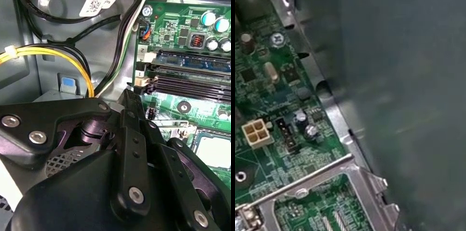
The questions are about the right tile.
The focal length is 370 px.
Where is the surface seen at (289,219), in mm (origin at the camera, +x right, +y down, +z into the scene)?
(-29, 50, 177)

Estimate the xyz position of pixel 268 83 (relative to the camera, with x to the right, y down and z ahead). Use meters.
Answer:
(-0.040, -0.016, 0.192)

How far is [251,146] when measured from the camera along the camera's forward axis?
0.175 meters

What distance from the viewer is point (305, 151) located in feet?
0.608

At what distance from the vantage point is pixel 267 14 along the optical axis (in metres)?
0.200

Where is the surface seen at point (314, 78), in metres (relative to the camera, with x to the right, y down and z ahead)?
(-0.019, -0.020, 0.203)

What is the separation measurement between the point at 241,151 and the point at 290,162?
23mm

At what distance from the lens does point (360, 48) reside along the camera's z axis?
126 millimetres

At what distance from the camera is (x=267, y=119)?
0.612 feet

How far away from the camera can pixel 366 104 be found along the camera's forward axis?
149mm

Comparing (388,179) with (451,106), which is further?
(388,179)

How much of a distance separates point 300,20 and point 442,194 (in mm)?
130

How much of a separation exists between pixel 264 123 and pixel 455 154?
0.389 feet

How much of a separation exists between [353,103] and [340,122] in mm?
34

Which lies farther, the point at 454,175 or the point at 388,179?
the point at 388,179

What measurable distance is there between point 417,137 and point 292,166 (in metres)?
0.090

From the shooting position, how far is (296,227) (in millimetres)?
176

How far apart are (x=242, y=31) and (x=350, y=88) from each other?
0.069 metres

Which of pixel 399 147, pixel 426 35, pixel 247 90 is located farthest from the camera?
pixel 247 90

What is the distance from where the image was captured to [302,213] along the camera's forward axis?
17.8 cm

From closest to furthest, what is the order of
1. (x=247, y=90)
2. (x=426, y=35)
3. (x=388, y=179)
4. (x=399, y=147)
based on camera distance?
(x=426, y=35)
(x=399, y=147)
(x=388, y=179)
(x=247, y=90)

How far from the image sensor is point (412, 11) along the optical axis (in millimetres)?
80

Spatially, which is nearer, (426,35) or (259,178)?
(426,35)
